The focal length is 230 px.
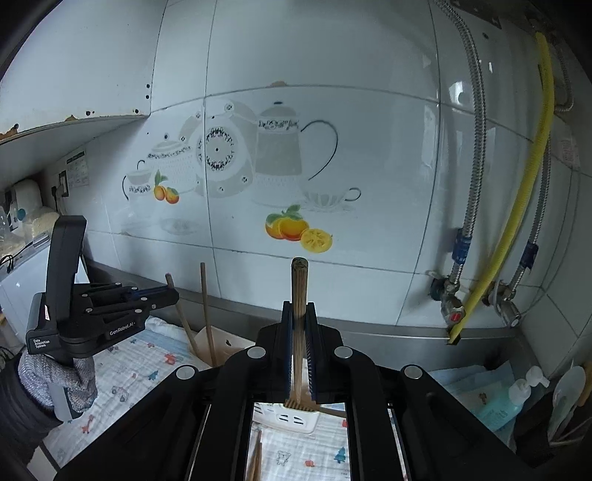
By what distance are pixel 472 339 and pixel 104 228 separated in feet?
2.859

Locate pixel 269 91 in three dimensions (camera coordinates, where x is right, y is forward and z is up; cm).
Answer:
(-3.4, 24.7, 21.2)

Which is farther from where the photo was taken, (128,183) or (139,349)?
(139,349)

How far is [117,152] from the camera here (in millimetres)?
333

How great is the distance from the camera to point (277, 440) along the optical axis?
0.267 m

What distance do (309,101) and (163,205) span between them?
303 mm

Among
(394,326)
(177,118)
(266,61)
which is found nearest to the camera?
(266,61)

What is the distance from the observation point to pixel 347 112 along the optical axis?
0.790ft

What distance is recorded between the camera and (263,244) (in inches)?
13.69

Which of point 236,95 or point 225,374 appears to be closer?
point 225,374

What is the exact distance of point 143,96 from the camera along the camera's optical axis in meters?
0.255

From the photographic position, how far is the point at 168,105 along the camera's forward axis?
0.904ft

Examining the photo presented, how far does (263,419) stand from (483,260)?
42.6 cm

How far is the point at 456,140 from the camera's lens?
0.712ft

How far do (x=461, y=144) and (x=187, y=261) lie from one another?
492 millimetres

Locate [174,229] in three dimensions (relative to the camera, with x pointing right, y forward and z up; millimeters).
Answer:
(-224, 377, 42)

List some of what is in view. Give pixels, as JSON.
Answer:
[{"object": "chopstick", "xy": [299, 292]}]

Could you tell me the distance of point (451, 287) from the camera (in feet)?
0.872
